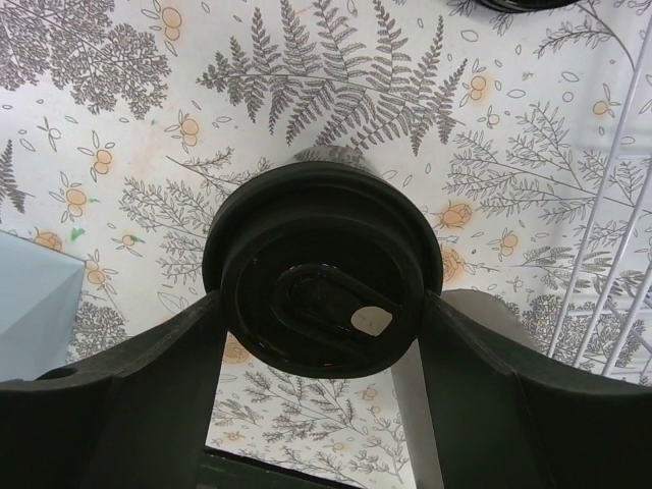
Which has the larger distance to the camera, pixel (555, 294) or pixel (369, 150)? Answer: pixel (555, 294)
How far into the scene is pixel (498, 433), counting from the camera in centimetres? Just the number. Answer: 7.8
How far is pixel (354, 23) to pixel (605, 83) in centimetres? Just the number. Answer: 15.5
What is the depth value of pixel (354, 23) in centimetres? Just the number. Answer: 22.5
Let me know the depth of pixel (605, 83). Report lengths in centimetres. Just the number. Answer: 23.8
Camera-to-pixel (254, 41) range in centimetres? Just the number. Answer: 22.9
